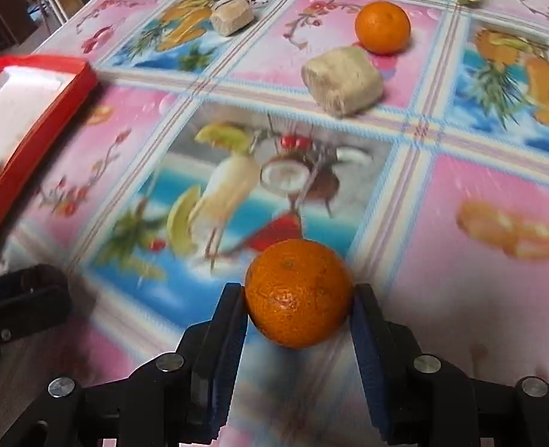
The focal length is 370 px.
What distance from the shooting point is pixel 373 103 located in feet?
0.61

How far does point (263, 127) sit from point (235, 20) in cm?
11.1

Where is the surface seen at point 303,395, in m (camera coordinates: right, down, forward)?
(0.010, 0.064, 0.127)

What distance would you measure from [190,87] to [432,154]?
0.16m

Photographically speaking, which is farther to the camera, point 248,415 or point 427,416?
point 248,415

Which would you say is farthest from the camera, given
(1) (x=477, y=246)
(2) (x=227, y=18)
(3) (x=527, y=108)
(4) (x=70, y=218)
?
(2) (x=227, y=18)

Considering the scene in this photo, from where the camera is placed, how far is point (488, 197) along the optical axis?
14.6 centimetres

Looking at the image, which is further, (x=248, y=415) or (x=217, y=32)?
(x=217, y=32)

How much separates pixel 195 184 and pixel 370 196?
8.9cm

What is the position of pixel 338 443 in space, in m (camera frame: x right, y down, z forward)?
(0.022, 0.080, 0.115)

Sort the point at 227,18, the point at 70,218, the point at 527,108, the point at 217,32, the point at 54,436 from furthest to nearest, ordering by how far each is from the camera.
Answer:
1. the point at 217,32
2. the point at 227,18
3. the point at 70,218
4. the point at 527,108
5. the point at 54,436

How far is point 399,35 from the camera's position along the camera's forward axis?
0.614 ft

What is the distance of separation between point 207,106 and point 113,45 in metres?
0.17

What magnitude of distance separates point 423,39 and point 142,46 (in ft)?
0.76

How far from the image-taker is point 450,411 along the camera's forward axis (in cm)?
6.1

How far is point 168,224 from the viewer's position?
0.588 feet

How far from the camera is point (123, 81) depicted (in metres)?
0.26

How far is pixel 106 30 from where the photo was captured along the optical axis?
0.32 metres

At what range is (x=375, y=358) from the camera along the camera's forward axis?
0.280 ft

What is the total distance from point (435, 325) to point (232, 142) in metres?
0.14

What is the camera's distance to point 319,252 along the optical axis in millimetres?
115

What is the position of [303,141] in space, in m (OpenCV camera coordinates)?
(0.015, -0.042, 0.185)

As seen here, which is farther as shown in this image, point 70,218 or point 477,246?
point 70,218
